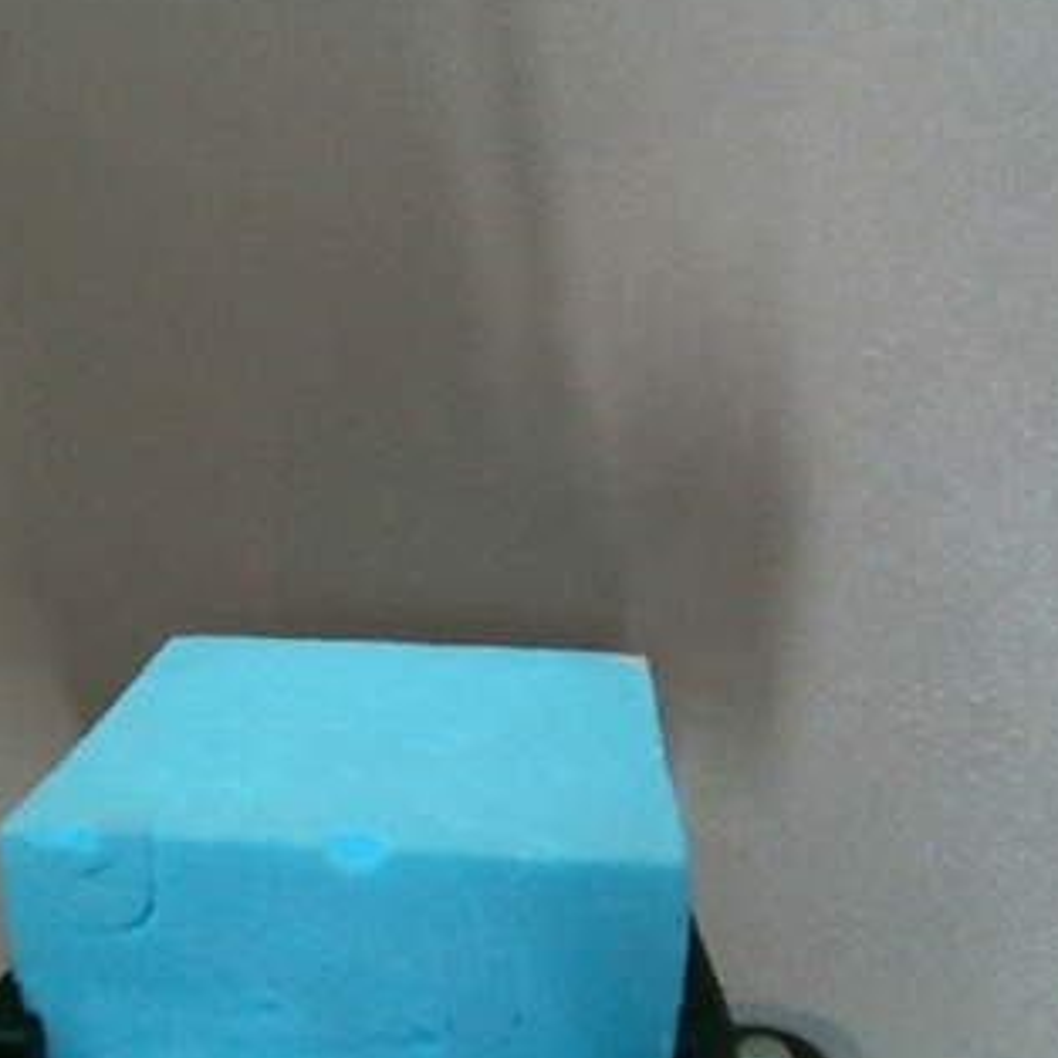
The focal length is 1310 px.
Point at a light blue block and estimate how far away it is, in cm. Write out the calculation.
Position in the image: (346, 900)
Opposite edges: (15, 956), (684, 956)
Apparent span = 684 − 15 = 669 px
Real span ≈ 6.0 cm
Depth = focal length × real span / apparent span = 1310 × 6.0 / 669 = 11.7 cm
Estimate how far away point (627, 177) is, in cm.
15.9
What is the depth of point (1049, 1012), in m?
0.171
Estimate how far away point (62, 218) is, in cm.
17.2
